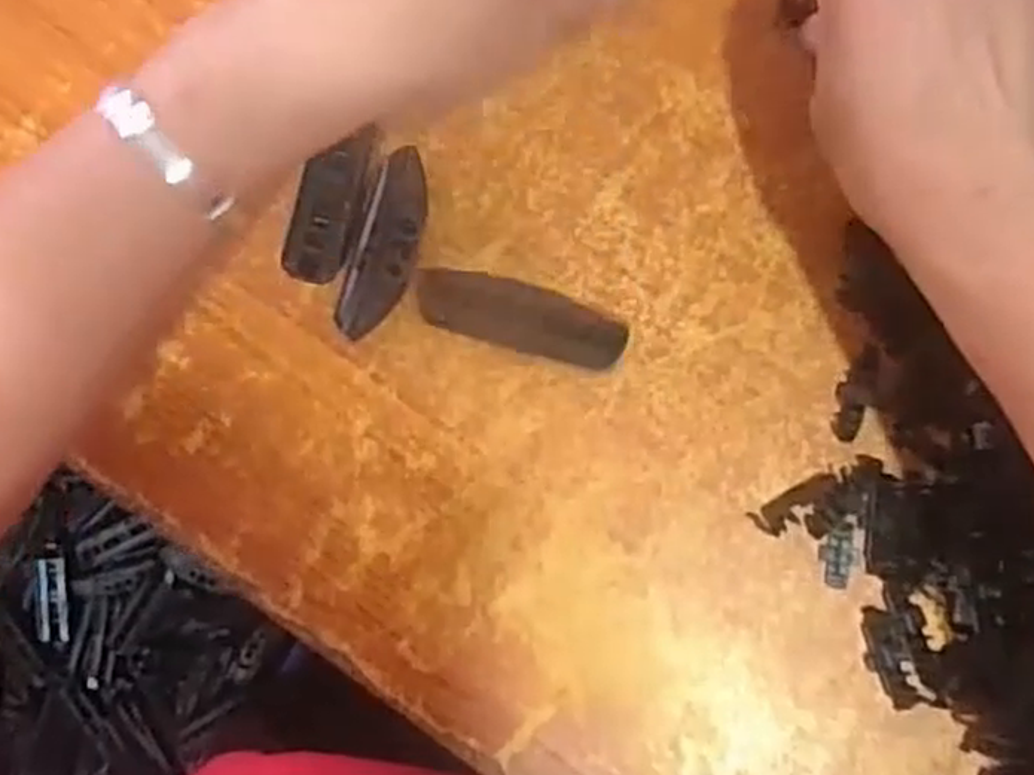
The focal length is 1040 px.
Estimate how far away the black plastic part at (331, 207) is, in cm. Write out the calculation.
Edge pixels: (363, 130), (311, 285)
Physical size ≈ 6.0 cm
Size in the image = √((363 - 311)² + (285 - 130)²) = 163 px
Distance from the camera = focal length × physical size / size in the image = 1040 × 6.0 / 163 = 38.3 cm
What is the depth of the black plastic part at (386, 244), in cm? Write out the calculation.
Edge pixels: (417, 151), (349, 342)
Physical size ≈ 7.3 cm
Size in the image = √((417 - 349)² + (342 - 151)²) = 203 px
Distance from the camera = focal length × physical size / size in the image = 1040 × 7.3 / 203 = 37.4 cm
